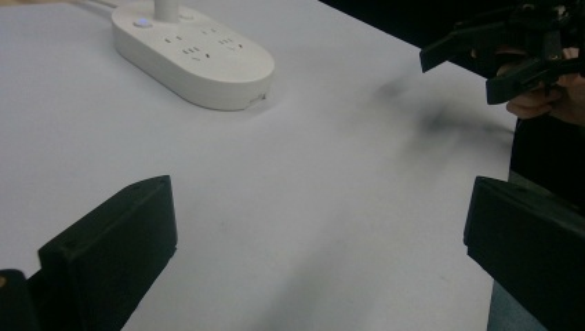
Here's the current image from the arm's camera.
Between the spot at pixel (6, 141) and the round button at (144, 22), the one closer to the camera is the spot at pixel (6, 141).
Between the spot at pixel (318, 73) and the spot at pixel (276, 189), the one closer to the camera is the spot at pixel (276, 189).
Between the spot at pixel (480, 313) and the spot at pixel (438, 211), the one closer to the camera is the spot at pixel (480, 313).
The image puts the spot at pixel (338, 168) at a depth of 26 cm.
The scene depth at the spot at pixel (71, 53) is 28 cm.
